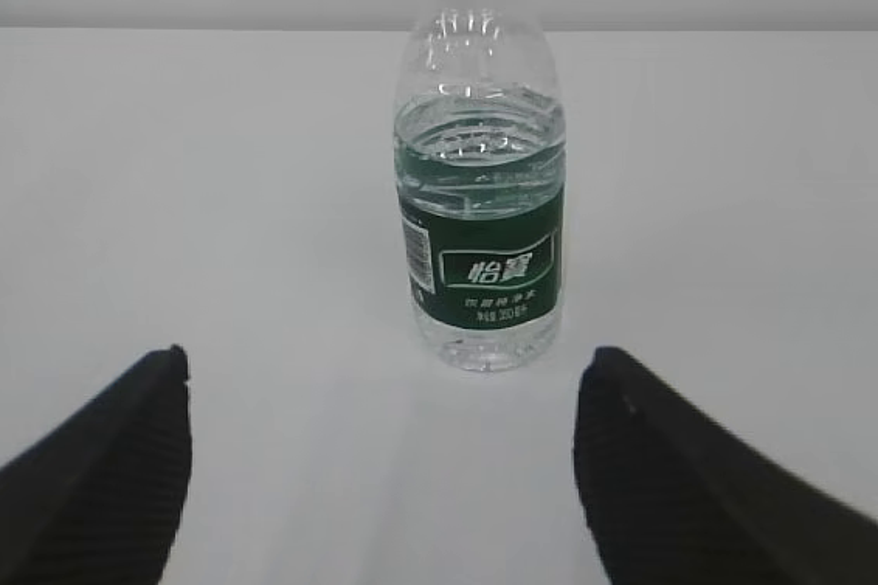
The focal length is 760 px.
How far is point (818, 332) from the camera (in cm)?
31.1
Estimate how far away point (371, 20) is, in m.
0.610
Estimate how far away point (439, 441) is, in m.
0.290
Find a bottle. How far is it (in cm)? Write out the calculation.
Location: (481, 173)
Edge pixels: (393, 139), (565, 139)
Span in pixels = 565 - 393 = 172 px
Physical span: about 6.0 cm
Depth = focal length * physical span / span in pixels = 760 * 6.0 / 172 = 26.5 cm
